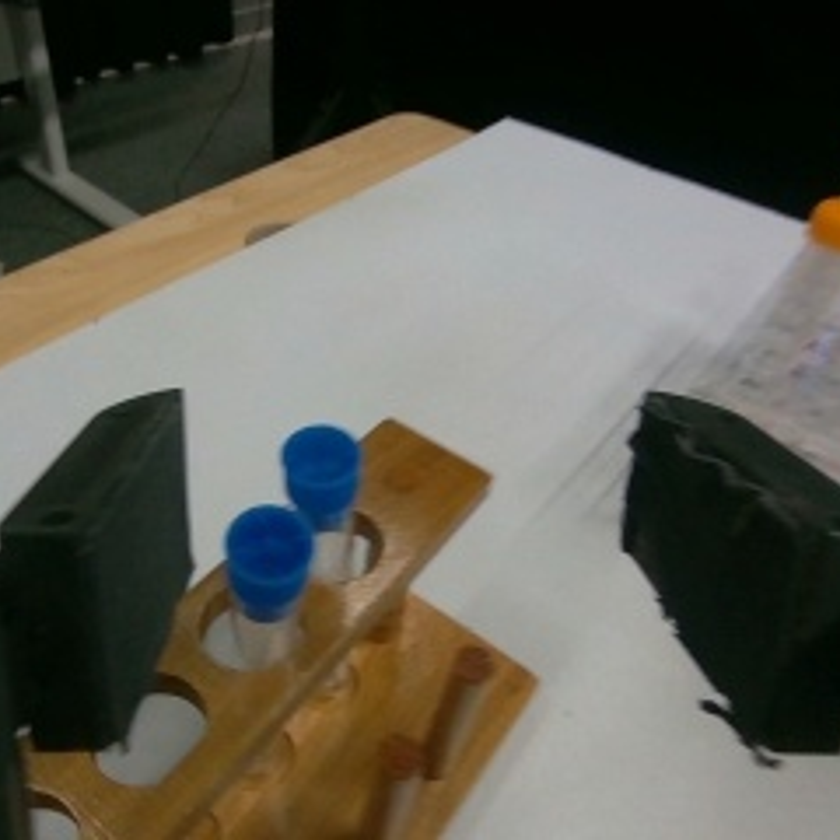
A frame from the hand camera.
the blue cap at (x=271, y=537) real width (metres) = 0.014
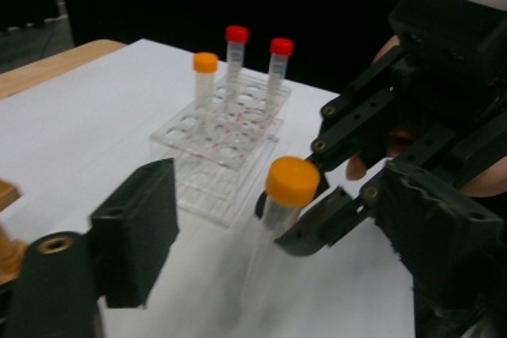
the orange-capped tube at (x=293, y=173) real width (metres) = 0.019
